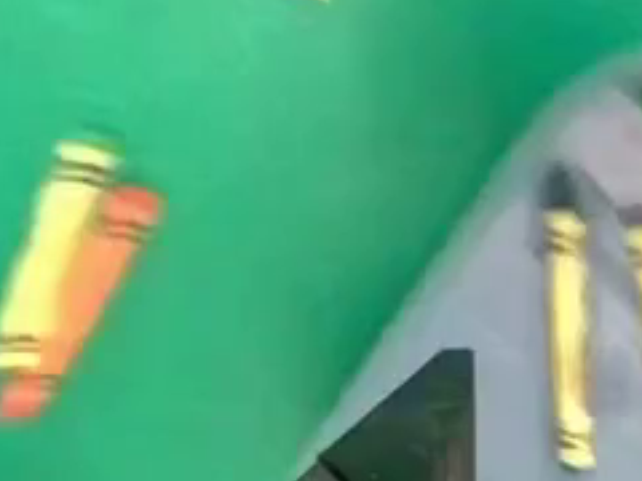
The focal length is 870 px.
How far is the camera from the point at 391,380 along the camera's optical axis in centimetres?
26.0

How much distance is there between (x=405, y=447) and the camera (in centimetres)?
7.8

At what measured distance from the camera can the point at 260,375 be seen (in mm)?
273

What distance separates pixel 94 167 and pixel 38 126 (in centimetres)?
1.9

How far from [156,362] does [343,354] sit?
59mm

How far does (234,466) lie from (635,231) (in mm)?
148

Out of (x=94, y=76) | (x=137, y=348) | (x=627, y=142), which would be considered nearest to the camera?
(x=627, y=142)

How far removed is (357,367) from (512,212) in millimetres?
68

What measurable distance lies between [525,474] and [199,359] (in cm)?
10.5

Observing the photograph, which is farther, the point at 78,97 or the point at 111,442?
the point at 111,442

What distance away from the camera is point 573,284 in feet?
0.76

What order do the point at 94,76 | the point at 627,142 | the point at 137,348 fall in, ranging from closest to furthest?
the point at 627,142, the point at 94,76, the point at 137,348

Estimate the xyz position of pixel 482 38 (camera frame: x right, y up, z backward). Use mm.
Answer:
(42, 52, -222)

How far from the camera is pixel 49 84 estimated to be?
0.847 feet

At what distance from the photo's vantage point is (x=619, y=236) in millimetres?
227

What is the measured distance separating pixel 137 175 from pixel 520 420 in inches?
5.14

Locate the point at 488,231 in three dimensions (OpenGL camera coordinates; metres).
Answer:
(0.046, 0.003, -0.237)

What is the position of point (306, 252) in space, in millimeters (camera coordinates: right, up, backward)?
(-3, -3, -256)

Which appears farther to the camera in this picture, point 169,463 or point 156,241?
point 169,463

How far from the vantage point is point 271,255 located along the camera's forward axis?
0.26 metres

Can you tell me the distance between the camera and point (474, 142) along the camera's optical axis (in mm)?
231

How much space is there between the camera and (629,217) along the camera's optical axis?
0.737ft
